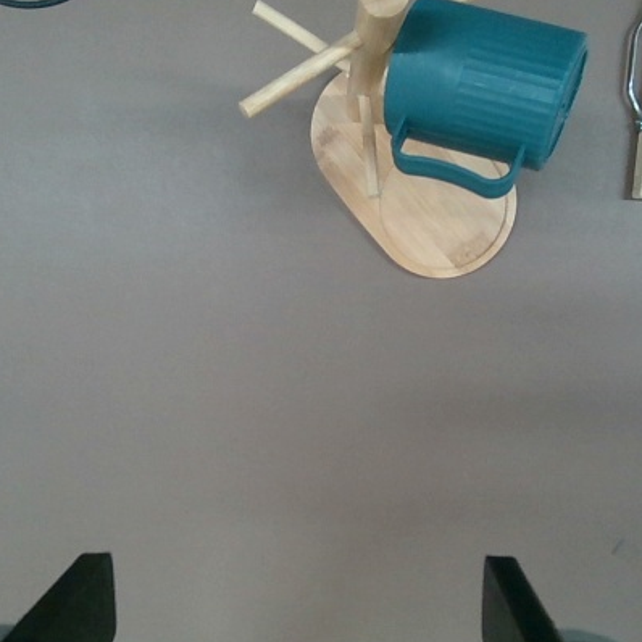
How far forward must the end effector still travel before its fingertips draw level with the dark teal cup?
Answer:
around 17.9 centimetres
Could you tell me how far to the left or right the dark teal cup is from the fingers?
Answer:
right by 8.5 centimetres
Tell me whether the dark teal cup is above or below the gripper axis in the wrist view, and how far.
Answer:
up by 19.2 centimetres
